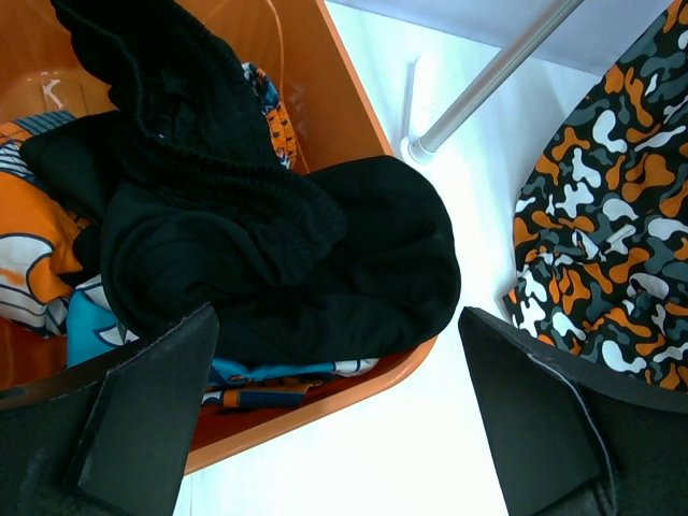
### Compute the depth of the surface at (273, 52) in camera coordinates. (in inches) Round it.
16 in

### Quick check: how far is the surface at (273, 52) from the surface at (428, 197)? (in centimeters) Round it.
23 cm

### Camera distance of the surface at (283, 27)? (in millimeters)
380 mm

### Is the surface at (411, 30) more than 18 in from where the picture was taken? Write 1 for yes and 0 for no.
1

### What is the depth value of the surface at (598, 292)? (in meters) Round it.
0.57 m

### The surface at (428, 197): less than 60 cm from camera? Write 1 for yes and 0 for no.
1

